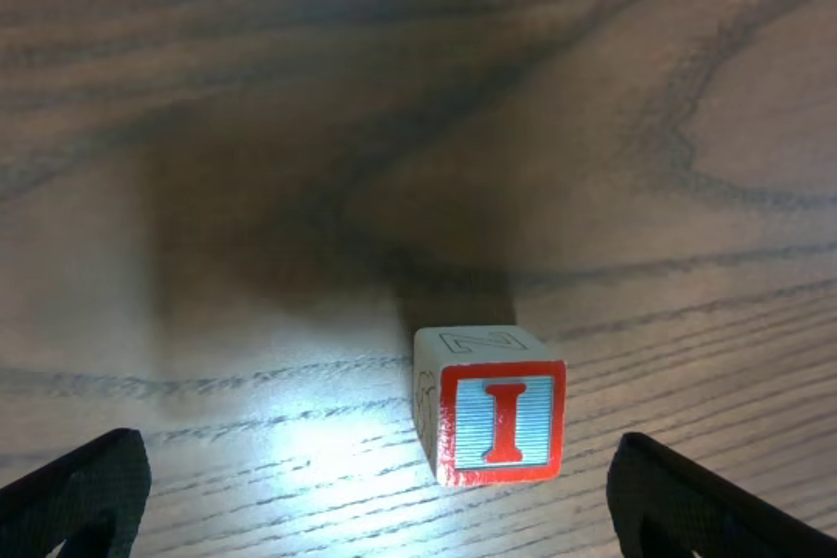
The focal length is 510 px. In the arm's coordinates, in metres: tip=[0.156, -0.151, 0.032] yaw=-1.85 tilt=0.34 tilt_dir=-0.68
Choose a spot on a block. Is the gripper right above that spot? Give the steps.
Block: pixel (489, 378)
Spot straight below the gripper: (349, 379)
Error right in the image ≈ 0.027 m
Error up in the image ≈ 0.011 m
Image right, in the arm's axes = (cos(yaw), sin(yaw)) = (cos(-1.85), sin(-1.85)) = (-0.276, -0.961)
Image up, in the arm's axes = (-sin(yaw), cos(yaw)) = (0.961, -0.276)
Move = error right × image right + error up × image up = 0.027 × (-0.276, -0.961) + 0.011 × (0.961, -0.276) = (0.003, -0.029) m
New position = tip + move = (0.156, -0.151) + (0.003, -0.029) = (0.159, -0.180) m
Length of the move = √(0.003² + (-0.029)²) = 0.029 m
Lined up (within 0.02 m)? 0.029 ≥ 0.02, so no
